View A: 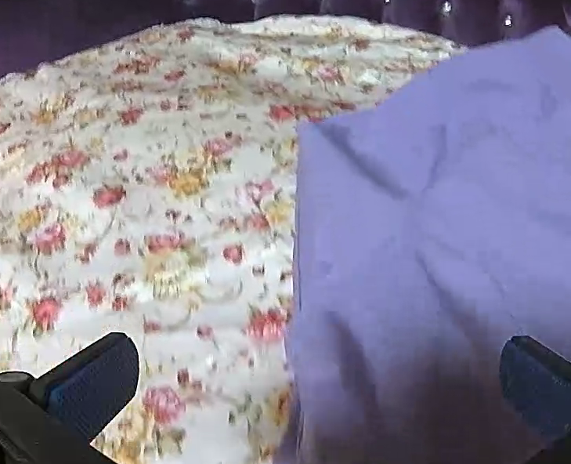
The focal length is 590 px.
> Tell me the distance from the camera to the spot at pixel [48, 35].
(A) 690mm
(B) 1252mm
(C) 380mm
A
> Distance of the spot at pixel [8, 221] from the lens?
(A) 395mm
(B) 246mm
A
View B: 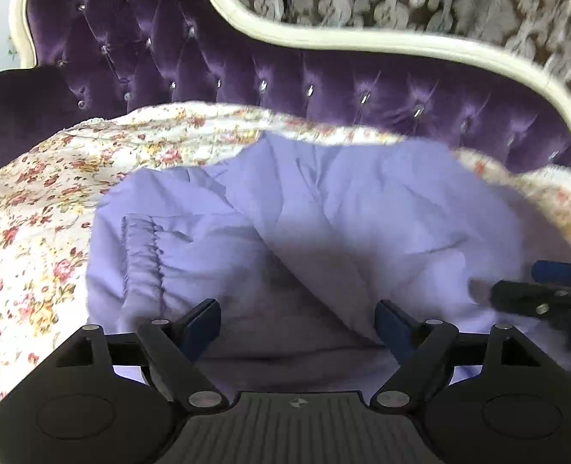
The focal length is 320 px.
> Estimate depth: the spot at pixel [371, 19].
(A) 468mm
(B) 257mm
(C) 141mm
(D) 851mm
A
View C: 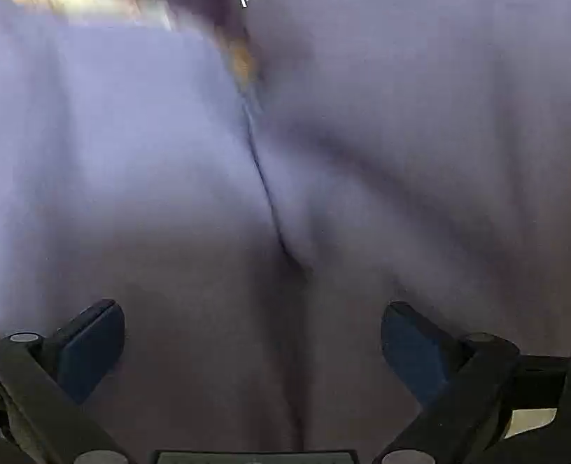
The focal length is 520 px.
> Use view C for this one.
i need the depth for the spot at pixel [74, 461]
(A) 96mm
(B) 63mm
B
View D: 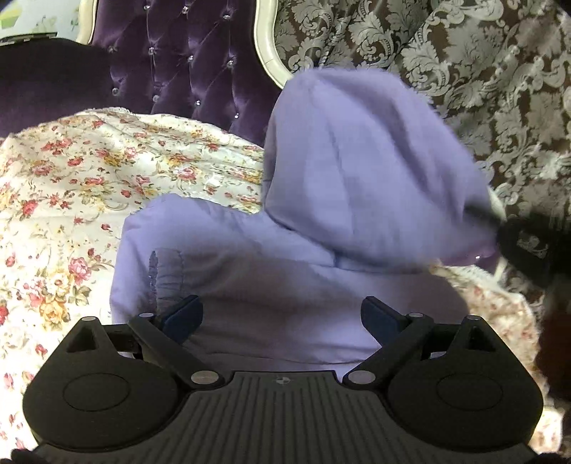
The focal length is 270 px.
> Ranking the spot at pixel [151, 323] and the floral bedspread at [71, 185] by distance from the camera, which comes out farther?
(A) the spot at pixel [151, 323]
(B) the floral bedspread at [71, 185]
B
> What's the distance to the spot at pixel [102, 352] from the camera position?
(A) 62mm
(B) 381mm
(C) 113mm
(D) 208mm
A
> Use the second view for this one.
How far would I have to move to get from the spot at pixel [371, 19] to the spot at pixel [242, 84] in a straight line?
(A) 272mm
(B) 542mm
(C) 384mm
A
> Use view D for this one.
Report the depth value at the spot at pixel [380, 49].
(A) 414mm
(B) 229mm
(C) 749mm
A
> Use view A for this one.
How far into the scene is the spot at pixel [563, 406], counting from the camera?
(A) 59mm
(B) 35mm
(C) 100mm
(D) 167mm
C
